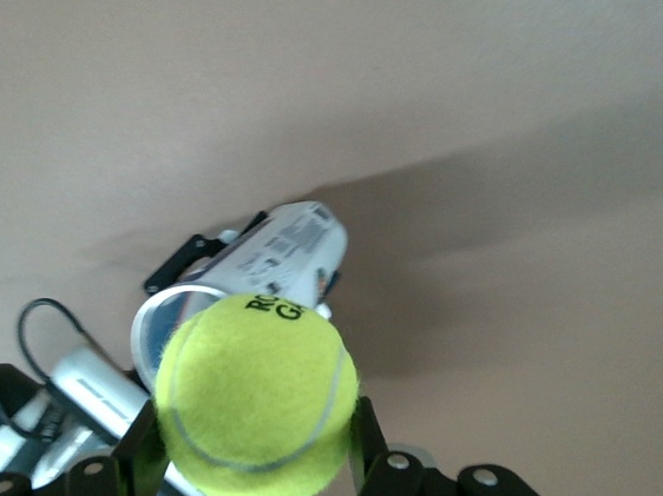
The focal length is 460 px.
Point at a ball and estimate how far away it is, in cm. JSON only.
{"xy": [257, 399], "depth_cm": 12.0}
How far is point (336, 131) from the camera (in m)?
0.36
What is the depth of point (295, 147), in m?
0.38
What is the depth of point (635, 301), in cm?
34.6
